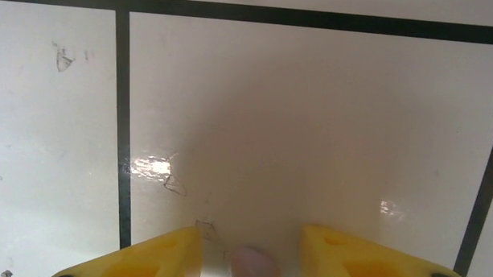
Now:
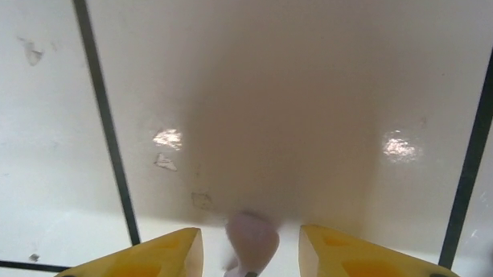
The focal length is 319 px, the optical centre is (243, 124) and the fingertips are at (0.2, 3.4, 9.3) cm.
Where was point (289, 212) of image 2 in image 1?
[294, 251]
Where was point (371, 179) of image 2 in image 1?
[378, 227]
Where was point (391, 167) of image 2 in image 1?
[398, 216]
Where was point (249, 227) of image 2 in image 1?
[252, 260]
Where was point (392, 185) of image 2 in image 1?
[398, 234]
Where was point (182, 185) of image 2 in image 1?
[188, 211]
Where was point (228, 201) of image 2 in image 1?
[232, 234]
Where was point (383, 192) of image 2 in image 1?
[388, 240]
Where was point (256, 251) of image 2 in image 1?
out of view
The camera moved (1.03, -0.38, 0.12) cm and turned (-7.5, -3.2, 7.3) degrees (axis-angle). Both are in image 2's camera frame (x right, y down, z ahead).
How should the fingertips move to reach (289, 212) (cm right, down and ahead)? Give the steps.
In image 1: (294, 251)
Lens distortion: small
Without the rotation = (294, 251) rotated by (7.5, 3.2, -7.3) degrees = (323, 198)
Disparity in x = 323 - 289 = 34 px
Pixels from centre = 323 - 243 = 80 px
Depth = (focal length * move right - pixels from centre * move ahead) / disparity = (319 * 1.03 - 80 * 0.12) / 34 = (328.57 - 9.6) / 34 = 318.97 / 34 = 9.4 cm
Right of the camera = (x - centre x) * depth / focal length = (289 - 243) * 9.4 / 319 = 1.4 cm
Down from the camera = (y - centre y) * depth / focal length = (212 - 124) * 9.4 / 319 = 2.6 cm
Offset = (right, down, depth) - fingertips = (1.4, 2.6, 9.4) - (0.2, 3.4, 9.3) = (1.2, -0.8, 0.1) cm
Between the fingers? yes
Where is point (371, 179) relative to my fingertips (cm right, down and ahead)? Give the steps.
In image 1: (378, 227)
Lens distortion: small
Without the rotation = (378, 227) rotated by (7.5, 3.2, -7.3) degrees = (405, 166)
Disparity in x = 405 - 371 = 34 px
Pixels from centre = 405 - 243 = 162 px
Depth = (focal length * move right - pixels from centre * move ahead) / disparity = (319 * 1.03 - 162 * 0.12) / 34 = (328.57 - 19.44) / 34 = 309.13 / 34 = 9.1 cm
Right of the camera = (x - centre x) * depth / focal length = (371 - 243) * 9.1 / 319 = 3.7 cm
Down from the camera = (y - centre y) * depth / focal length = (179 - 124) * 9.1 / 319 = 1.6 cm
Offset = (right, down, depth) - fingertips = (3.7, 1.6, 9.1) - (0.2, 3.4, 9.3) = (3.5, -1.8, -0.2) cm
Between the fingers? maybe
